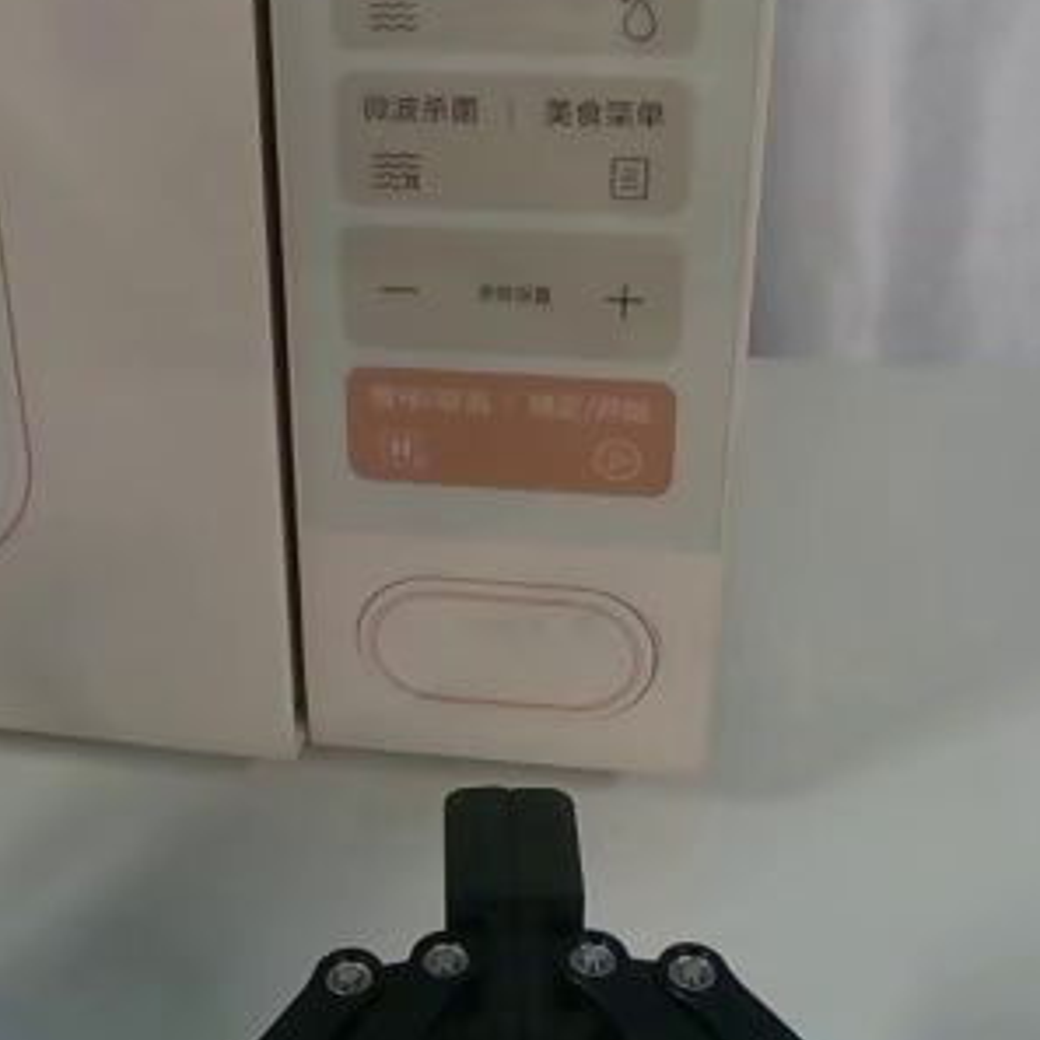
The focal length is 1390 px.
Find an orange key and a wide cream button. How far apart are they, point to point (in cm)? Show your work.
Orange key: at (509, 432), depth ≈ 24.7 cm
Wide cream button: at (509, 649), depth ≈ 26.6 cm
Gap in the image plane ≈ 4.3 cm
Depth gap = 26.6 − 24.7 = 1.9 cm
Total distance = √(gap in the image plane² + depth gap²) = √(4.3² + 1.9²) = 4.7 cm
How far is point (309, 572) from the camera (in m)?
0.265
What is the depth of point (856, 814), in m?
0.284
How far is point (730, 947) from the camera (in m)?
0.253
